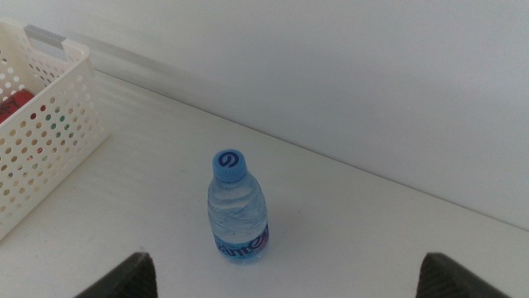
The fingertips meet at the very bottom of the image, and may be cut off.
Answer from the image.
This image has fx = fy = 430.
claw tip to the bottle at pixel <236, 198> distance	12 inches
